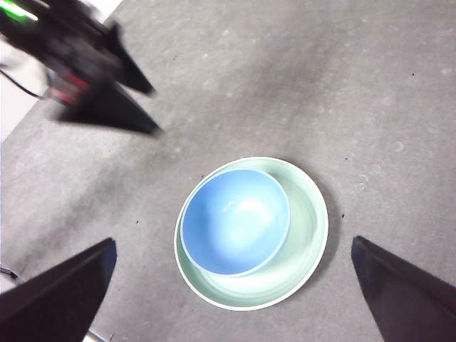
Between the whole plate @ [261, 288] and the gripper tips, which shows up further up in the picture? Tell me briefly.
The gripper tips are further up in the picture.
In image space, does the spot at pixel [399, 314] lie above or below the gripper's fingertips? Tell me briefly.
The spot at pixel [399, 314] appears below the gripper's fingertips in the photo.
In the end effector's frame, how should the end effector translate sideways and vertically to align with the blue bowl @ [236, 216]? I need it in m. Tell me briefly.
Move the gripper 0.004m right and 0.148m down.
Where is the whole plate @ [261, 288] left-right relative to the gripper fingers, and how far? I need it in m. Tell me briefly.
Looks like 0.033m right.
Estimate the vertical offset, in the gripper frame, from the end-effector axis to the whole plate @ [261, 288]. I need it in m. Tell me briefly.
Nudge it 0.198m down.
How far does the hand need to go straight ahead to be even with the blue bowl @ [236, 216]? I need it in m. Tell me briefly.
Around 0.283m to go.
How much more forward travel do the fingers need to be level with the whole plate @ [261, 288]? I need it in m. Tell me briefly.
Close to 0.201m.
